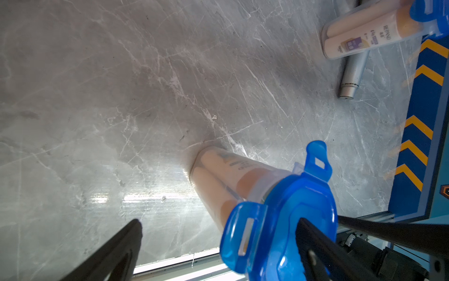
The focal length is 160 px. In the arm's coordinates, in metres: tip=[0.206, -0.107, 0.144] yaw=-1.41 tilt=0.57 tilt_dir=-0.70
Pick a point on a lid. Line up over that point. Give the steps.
Lid: at (264, 256)
Where the gripper would land: (219, 227)
Offset right in the picture ≈ 0.018 m
Offset up in the picture ≈ -0.009 m
Picture right, in the arm's axes = (cos(yaw), sin(yaw)) = (cos(-1.41), sin(-1.41)) = (0.160, -0.987)
Picture up, in the arm's axes = (-sin(yaw), cos(yaw)) = (0.987, 0.160)
Move = offset right · picture right + offset up · picture up = 0.018 · (0.160, -0.987) + (-0.009) · (0.987, 0.160) = (-0.006, -0.019) m
Goal = tip + move = (0.206, -0.107) + (-0.006, -0.019) = (0.200, -0.126) m
Distance to move = √((-0.006)² + (-0.019)²) = 0.01992 m
Already lined up (within 0.02 m)? 0.01992 < 0.02, so yes
